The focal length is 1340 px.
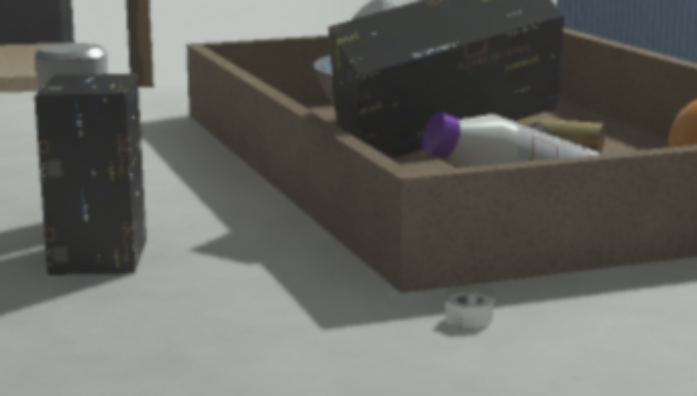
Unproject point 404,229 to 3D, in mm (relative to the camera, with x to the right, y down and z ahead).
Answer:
(35, 20, 843)

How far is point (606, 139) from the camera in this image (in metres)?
1.257

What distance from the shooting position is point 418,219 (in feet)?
2.772

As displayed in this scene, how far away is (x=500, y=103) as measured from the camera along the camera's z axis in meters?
1.041

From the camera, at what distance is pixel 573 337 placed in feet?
2.551

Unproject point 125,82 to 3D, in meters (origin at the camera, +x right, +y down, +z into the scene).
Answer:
(-0.150, -0.078, 0.899)

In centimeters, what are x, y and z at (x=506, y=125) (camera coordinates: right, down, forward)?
(11.1, -5.1, 94.9)

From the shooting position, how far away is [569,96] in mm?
1427

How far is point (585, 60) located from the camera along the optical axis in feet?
4.553

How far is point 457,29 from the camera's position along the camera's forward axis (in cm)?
100.0

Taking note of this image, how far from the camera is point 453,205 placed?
0.851 m

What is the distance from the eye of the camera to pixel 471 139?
0.940 metres
